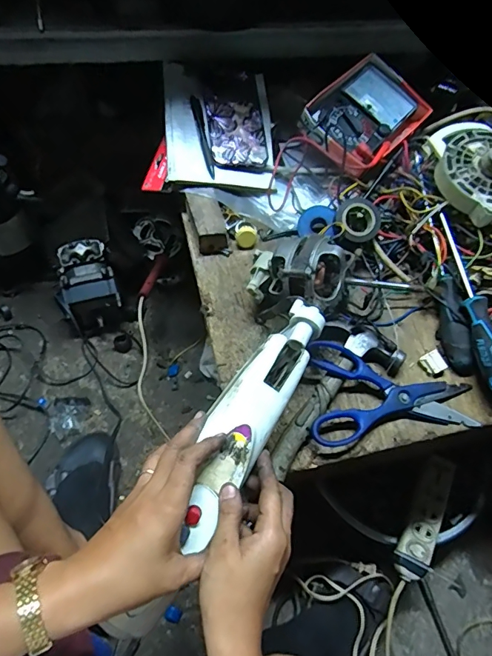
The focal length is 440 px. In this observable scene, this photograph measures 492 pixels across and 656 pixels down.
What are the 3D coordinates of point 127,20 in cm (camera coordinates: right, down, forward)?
(-17.9, -46.6, 66.4)

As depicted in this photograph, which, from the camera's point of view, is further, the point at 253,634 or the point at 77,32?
the point at 77,32

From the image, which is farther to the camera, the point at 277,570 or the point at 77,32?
the point at 77,32

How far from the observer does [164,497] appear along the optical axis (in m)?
0.348

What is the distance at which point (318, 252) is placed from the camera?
1.570 feet

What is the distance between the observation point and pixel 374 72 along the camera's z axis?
648 mm

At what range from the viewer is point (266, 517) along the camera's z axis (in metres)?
0.363

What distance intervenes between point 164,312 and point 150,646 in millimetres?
569

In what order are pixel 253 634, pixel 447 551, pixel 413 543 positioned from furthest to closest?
pixel 447 551, pixel 413 543, pixel 253 634

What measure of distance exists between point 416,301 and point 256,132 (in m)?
0.327

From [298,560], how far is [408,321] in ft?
1.315

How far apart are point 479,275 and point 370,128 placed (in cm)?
25.6

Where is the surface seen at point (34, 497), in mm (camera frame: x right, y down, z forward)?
(-246, 197, 509)

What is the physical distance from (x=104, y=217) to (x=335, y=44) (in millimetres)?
502

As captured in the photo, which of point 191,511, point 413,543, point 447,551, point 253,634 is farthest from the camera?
point 447,551

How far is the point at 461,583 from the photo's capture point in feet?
2.300

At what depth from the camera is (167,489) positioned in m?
0.352

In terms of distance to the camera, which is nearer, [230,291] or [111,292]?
[230,291]

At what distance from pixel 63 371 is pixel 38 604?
0.595 meters

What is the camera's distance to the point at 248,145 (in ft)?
2.031

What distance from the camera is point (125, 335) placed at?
864mm

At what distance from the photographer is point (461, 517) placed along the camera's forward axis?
664mm

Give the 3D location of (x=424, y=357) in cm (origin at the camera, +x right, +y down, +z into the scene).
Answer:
(21.2, 3.6, 51.9)
